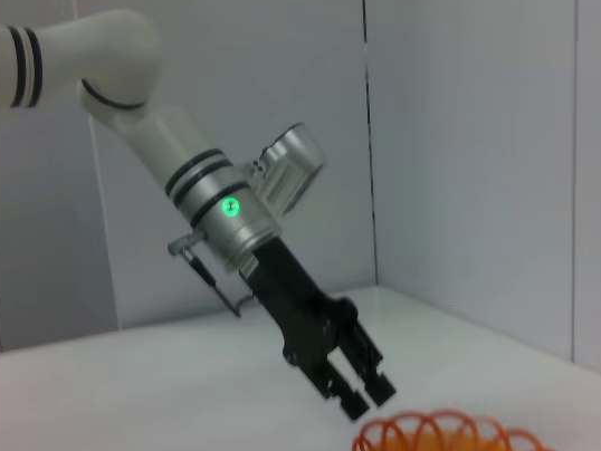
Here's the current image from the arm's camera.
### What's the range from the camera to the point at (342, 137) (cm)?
104.8

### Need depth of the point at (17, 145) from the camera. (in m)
1.266

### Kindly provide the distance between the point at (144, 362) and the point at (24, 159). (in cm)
63.5

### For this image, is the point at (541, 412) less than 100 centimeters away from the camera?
Yes

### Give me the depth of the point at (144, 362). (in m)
0.814

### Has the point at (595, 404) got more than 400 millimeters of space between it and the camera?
Yes

